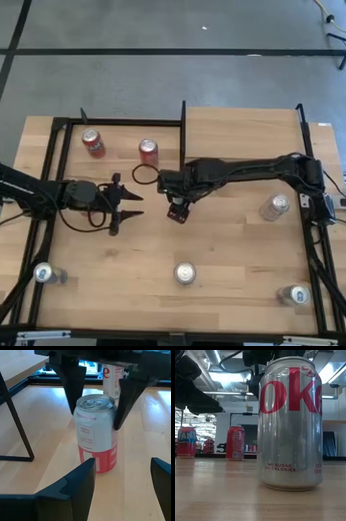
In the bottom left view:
gripper advance to level with the red-and-white can at [95, 433]	9.4 centimetres
lateral correction for the red-and-white can at [95, 433]	left
